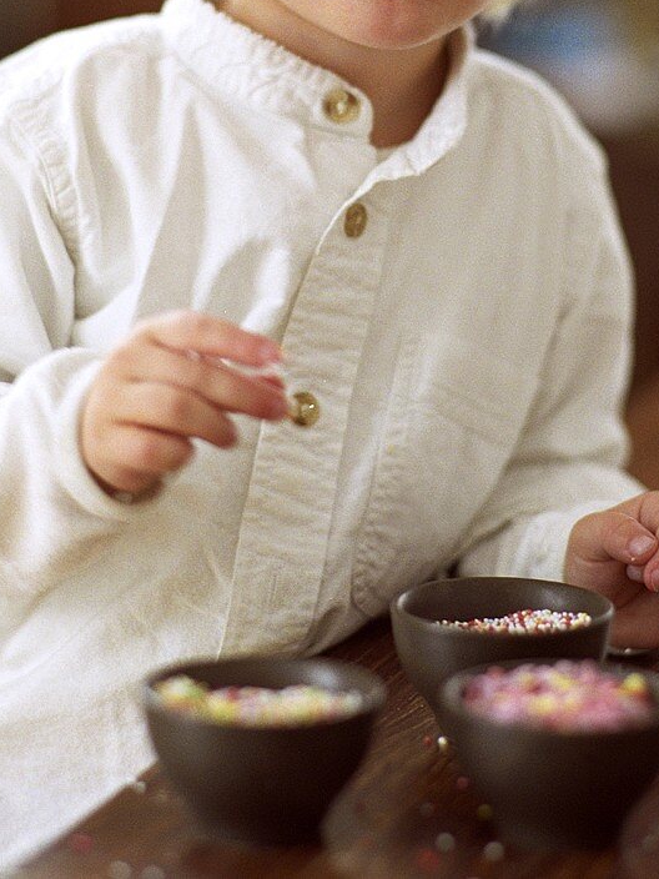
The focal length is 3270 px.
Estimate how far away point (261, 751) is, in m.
0.829
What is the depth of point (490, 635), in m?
0.898
